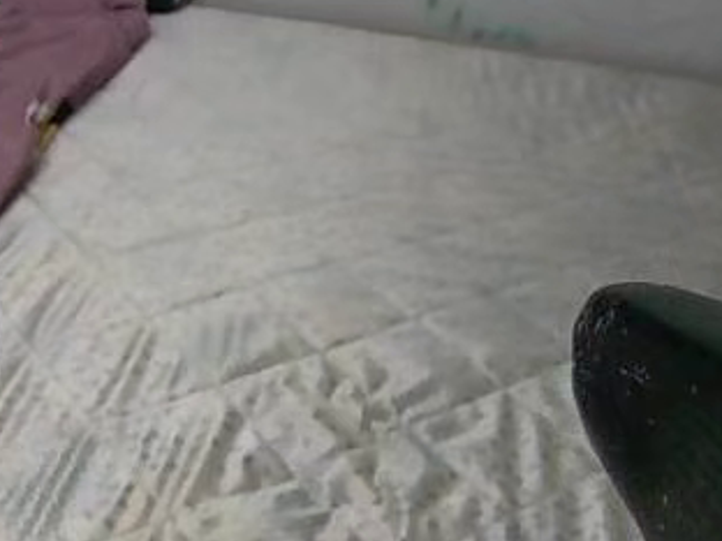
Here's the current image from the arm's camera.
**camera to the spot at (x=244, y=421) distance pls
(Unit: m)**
Approximately 0.619 m.

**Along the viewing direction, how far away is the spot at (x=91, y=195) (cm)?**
It's 83.8 cm away.

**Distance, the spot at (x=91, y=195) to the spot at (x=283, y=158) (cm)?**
About 20.8 cm apart.

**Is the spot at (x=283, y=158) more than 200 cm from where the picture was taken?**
no

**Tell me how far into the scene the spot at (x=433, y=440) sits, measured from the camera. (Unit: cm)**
About 63.6 cm.

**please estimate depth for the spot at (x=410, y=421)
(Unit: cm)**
It's 64.7 cm away.

